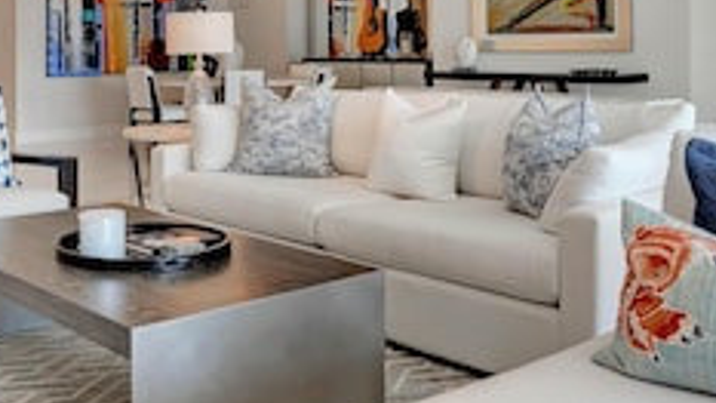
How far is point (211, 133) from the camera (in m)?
4.820
